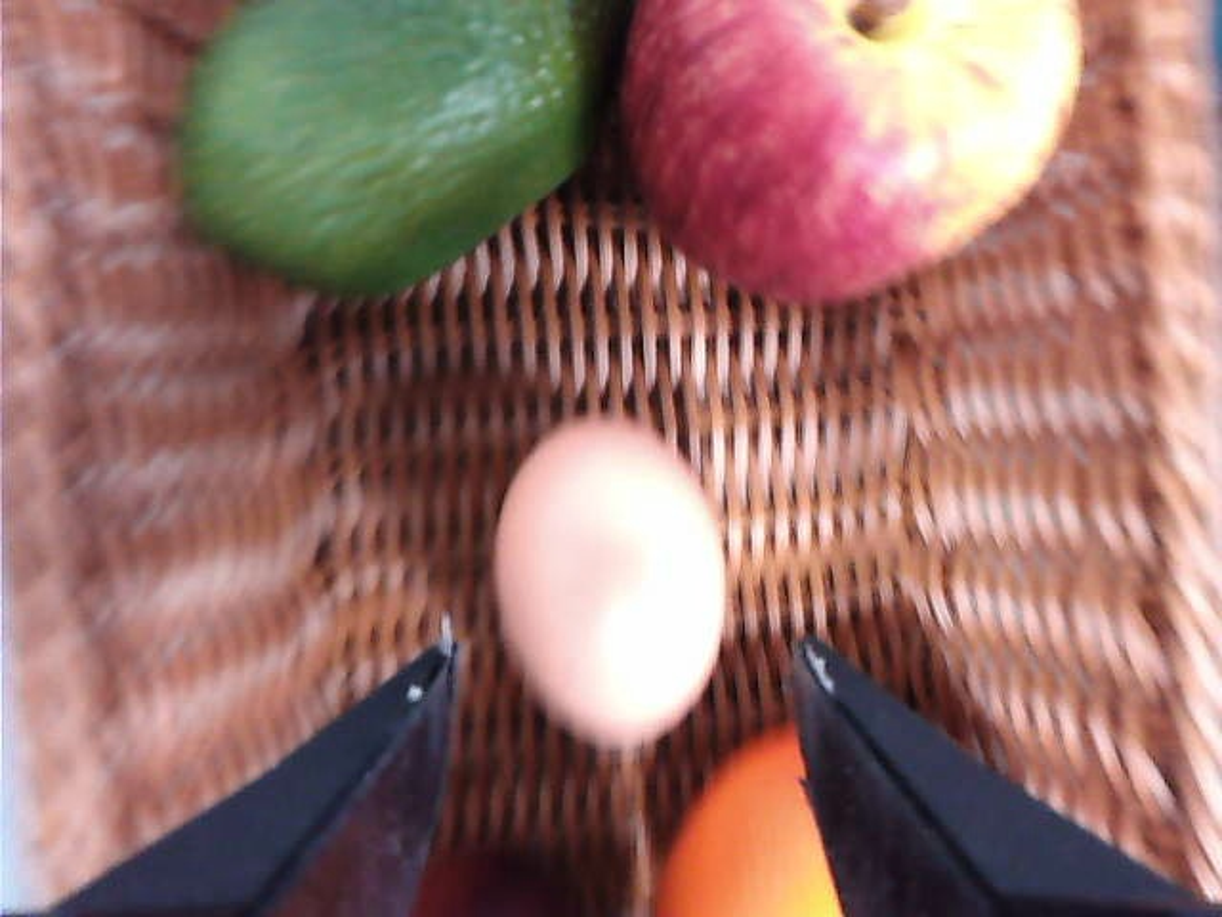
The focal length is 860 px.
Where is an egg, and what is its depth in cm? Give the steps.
Pixel: (608, 568)
Edges: (610, 421), (610, 746)
Size in the image = 746 − 421 = 325 px
Physical size ≈ 6.2 cm
Depth = focal length × physical size / size in the image = 860 × 6.2 / 325 = 16.4 cm
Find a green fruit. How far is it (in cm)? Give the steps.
Pixel: (367, 138)
Edges: (182, 147), (589, 147)
Size in the image = 589 − 182 = 407 px
Physical size ≈ 6.6 cm
Depth = focal length × physical size / size in the image = 860 × 6.6 / 407 = 13.9 cm
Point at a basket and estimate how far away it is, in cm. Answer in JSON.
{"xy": [961, 469], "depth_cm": 18.6}
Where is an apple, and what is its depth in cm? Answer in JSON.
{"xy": [821, 144], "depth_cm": 12.3}
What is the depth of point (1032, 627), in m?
0.174
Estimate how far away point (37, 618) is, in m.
0.129
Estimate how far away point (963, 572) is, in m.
0.187
